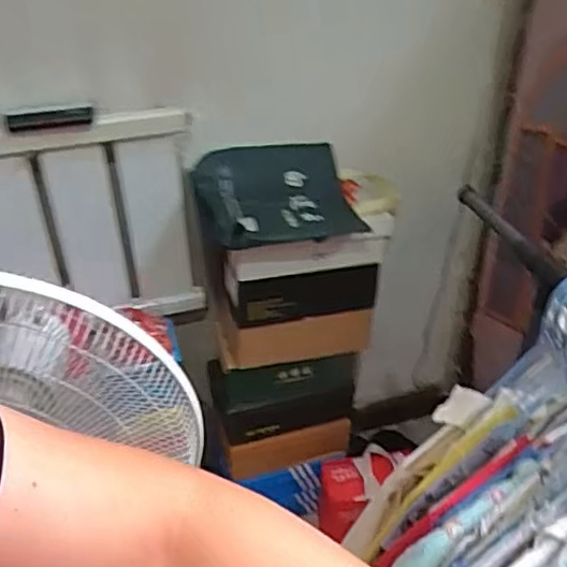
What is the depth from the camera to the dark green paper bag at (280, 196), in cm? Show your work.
Edges: (191, 172), (369, 229)
Real size parallel to the image plane ≈ 38.4 cm
Size in the image = √((369 − 191)² + (229 − 172)²) = 187 px
Focal length ≈ 640 px
Depth = focal length × real size ÷ size in the image = 640 × 38.4 ÷ 187 = 131.4 cm
